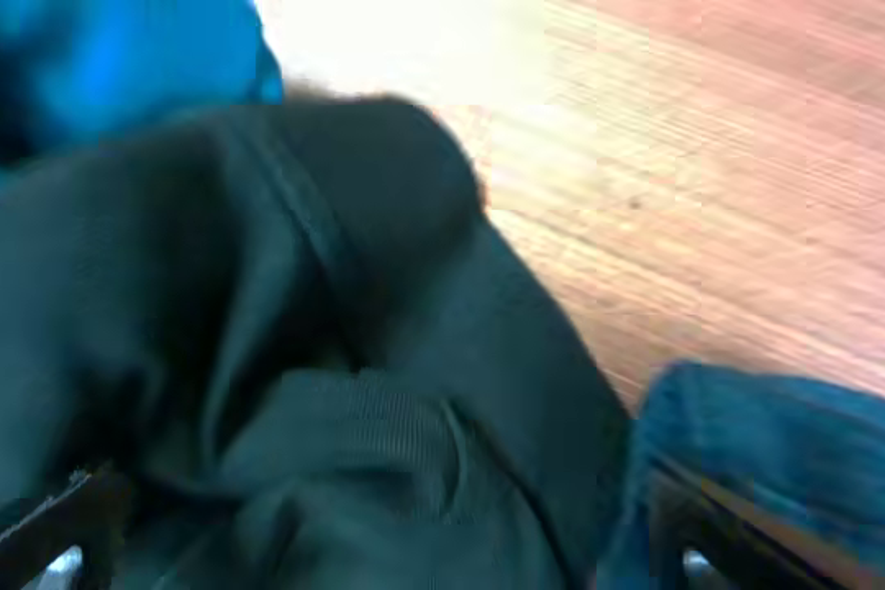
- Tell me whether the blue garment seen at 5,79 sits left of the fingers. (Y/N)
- Y
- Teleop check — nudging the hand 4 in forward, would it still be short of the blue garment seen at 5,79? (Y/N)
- N
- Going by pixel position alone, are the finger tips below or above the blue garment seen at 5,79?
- below
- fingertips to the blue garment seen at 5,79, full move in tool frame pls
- 3.0 in left, then 2.5 in up, then 1.7 in forward
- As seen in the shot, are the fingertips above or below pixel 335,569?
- above
